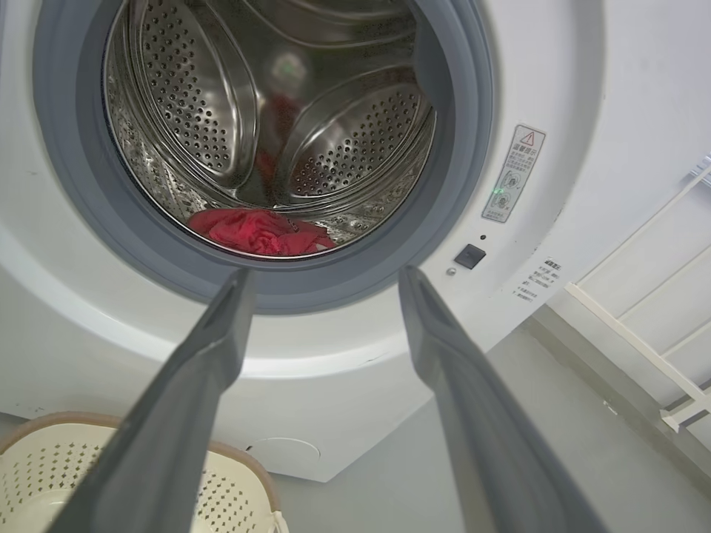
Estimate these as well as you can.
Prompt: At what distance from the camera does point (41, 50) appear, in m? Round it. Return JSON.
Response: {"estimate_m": 0.22}

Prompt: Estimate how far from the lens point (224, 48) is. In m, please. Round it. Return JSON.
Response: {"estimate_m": 0.57}

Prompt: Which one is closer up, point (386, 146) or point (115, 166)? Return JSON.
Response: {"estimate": "point (115, 166)"}

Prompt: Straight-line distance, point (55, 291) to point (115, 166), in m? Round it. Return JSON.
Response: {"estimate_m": 0.13}

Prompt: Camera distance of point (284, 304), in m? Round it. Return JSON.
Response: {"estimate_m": 0.37}

